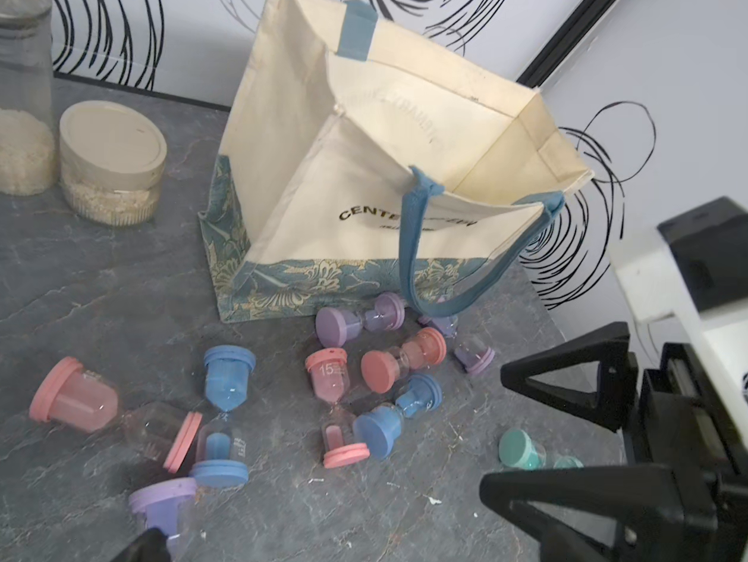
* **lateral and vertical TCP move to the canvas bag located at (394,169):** 28 millimetres right / 48 millimetres up
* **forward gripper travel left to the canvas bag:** 214 millimetres
